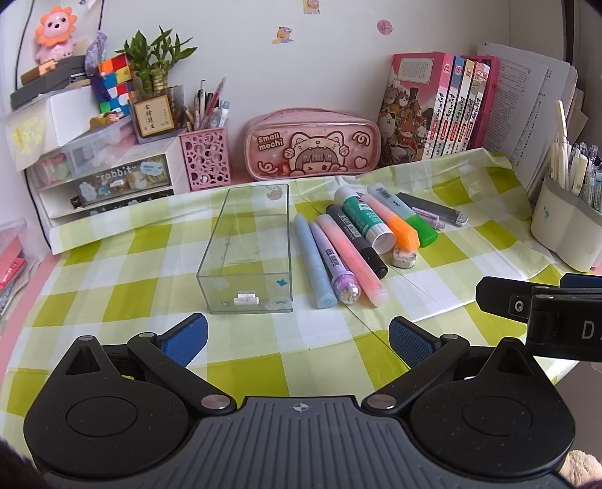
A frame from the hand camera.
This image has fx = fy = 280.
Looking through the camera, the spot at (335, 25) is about 36.7 cm away.
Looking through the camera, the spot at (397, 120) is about 42.6 cm away.
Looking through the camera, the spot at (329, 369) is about 18.7 cm away.
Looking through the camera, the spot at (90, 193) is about 30.5 cm away.
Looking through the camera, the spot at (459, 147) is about 36.7 cm away.
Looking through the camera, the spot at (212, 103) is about 36.9 cm away.
